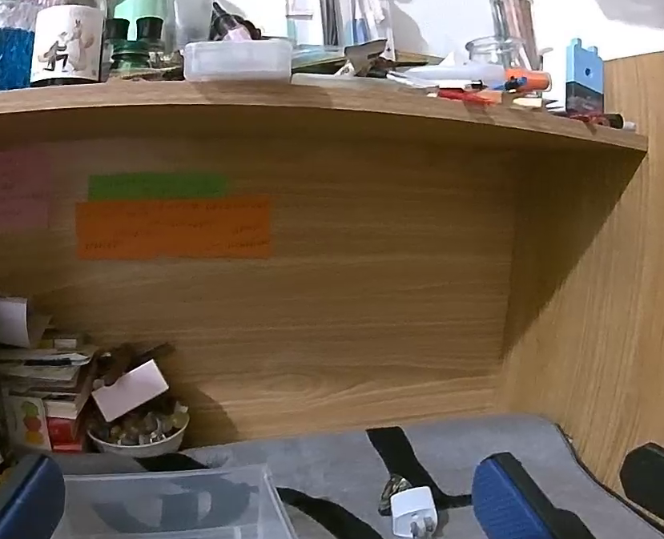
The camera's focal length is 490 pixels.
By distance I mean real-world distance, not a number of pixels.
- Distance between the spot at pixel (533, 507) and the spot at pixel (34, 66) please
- Close to 36.3cm.
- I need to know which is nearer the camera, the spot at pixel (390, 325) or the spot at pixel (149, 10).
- Should be the spot at pixel (149, 10).
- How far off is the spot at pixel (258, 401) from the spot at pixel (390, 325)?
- I get 18.1cm.
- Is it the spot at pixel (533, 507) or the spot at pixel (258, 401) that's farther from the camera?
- Looks like the spot at pixel (258, 401).
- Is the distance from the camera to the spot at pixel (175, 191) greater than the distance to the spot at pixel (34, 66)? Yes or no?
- Yes
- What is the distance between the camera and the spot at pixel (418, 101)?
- I'd say 32.0cm.
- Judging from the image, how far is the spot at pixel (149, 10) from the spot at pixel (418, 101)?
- Roughly 24.9cm in a straight line.
